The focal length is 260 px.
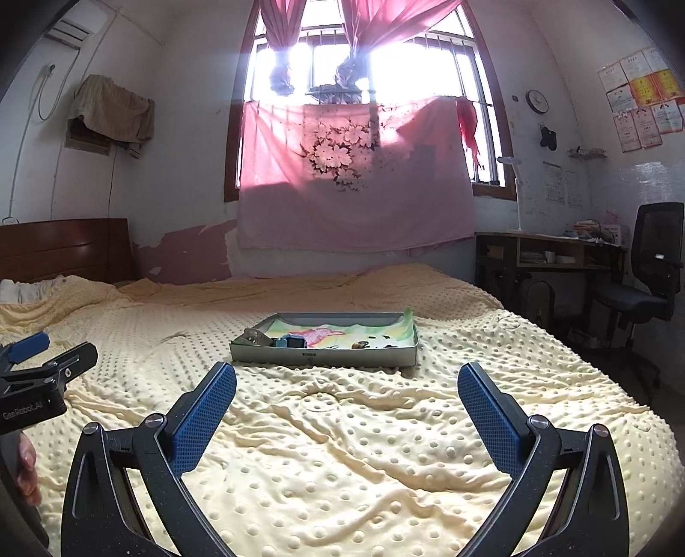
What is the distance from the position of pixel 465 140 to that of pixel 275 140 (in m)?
1.126

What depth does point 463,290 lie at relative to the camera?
31.53 inches

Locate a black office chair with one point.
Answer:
(651, 266)

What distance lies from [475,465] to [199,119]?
198.8 centimetres

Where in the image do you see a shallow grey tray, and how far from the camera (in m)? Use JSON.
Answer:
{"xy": [321, 357], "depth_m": 0.421}

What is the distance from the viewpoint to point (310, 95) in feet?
4.176

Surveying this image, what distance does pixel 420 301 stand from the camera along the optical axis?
0.801 metres

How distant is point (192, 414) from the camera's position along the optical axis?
70 mm

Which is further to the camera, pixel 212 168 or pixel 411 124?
pixel 212 168

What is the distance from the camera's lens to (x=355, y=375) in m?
0.364

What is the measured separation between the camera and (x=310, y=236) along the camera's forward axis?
53.85 inches

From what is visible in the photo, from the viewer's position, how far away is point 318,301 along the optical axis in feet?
3.552

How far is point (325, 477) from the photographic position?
191mm

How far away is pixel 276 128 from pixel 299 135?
0.506 ft

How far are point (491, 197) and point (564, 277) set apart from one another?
735 mm

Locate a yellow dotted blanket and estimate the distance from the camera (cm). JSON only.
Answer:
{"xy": [343, 450], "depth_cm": 23.1}

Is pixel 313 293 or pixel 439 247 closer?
pixel 313 293

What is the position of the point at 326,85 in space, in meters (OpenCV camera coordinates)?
(-0.112, -1.231, 1.246)

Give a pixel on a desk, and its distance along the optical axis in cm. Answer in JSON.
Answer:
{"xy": [552, 253], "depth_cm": 101.0}

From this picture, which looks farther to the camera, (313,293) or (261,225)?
(261,225)

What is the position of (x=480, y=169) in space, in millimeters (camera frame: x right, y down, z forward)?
(832, -731, 1336)
